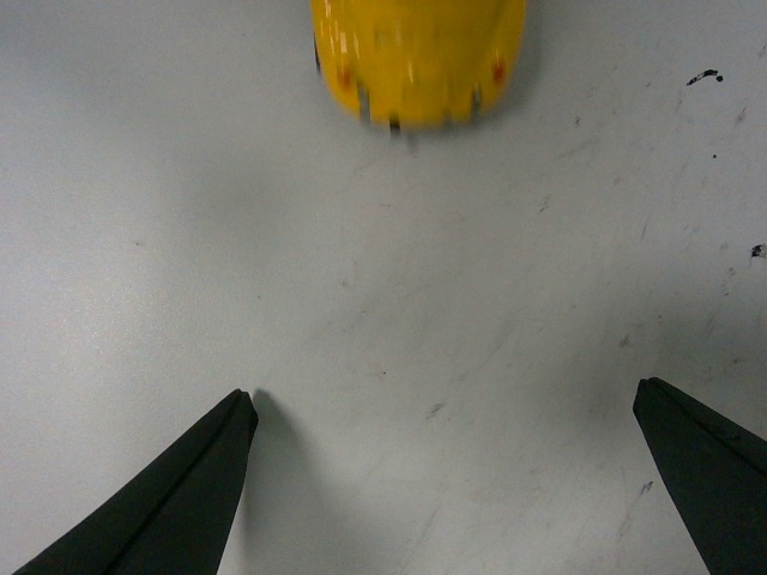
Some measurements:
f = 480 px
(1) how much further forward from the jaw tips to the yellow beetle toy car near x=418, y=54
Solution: About 26 mm.
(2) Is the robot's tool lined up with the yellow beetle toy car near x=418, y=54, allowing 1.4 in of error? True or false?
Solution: False.
